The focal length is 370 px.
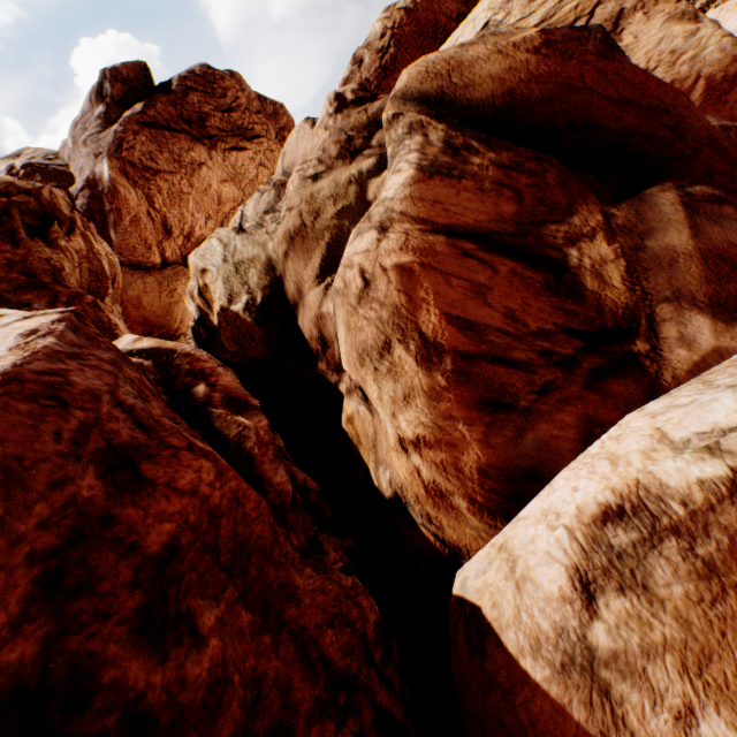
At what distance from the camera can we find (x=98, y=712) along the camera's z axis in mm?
1903

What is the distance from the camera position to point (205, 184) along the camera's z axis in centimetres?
2620

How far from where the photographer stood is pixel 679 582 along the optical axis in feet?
8.35

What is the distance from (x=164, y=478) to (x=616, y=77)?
962 centimetres

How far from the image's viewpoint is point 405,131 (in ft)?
23.9

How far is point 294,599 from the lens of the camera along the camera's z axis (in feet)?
12.7

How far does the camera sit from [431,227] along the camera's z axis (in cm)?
599

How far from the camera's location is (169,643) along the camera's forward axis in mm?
2287

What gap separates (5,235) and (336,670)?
10.9 meters

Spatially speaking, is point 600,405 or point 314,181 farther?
point 314,181

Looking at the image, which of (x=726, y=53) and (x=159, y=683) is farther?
(x=726, y=53)

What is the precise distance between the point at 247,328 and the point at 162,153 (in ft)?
76.3

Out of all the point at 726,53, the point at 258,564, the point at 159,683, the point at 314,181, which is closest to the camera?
the point at 159,683

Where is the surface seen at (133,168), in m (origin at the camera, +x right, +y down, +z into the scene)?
(-15.35, -13.02, 24.02)

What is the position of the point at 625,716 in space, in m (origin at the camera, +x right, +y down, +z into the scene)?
(1.76, 2.39, 2.52)

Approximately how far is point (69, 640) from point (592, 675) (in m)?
3.32

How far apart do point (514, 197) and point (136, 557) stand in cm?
740

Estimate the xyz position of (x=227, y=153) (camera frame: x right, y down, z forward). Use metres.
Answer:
(-10.55, -16.06, 27.56)

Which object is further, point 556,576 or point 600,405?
point 600,405

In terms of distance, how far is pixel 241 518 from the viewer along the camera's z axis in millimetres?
3432

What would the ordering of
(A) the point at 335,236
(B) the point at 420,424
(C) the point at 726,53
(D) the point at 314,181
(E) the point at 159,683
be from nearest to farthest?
(E) the point at 159,683
(B) the point at 420,424
(A) the point at 335,236
(D) the point at 314,181
(C) the point at 726,53

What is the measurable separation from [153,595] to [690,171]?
385 inches

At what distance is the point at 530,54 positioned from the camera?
6.97 m
